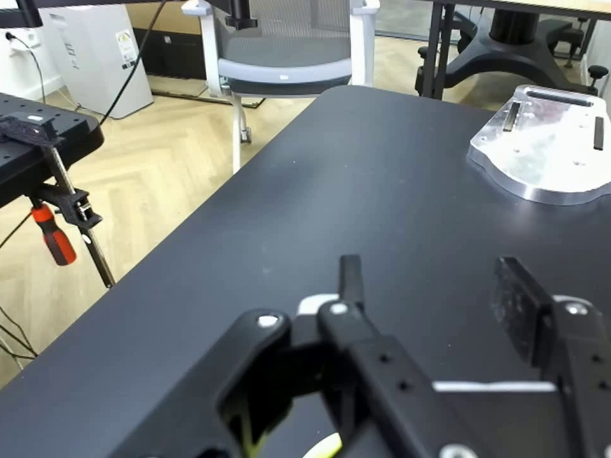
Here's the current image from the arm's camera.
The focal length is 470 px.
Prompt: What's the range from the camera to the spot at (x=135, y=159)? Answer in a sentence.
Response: I'd estimate 2.02 m.

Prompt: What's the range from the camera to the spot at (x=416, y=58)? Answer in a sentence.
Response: I'd estimate 2.92 m.

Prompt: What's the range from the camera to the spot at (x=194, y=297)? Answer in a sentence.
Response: I'd estimate 0.43 m.

